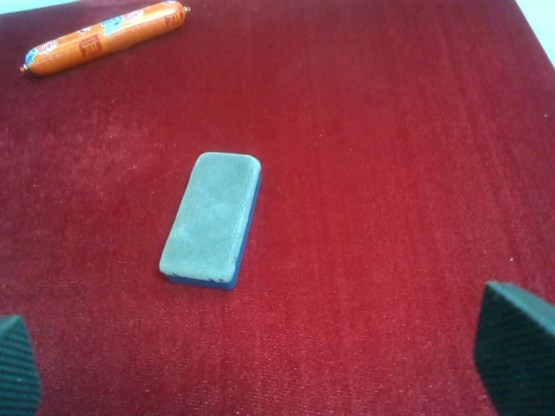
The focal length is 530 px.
The width of the flat grey felt eraser is 2.2 inches.
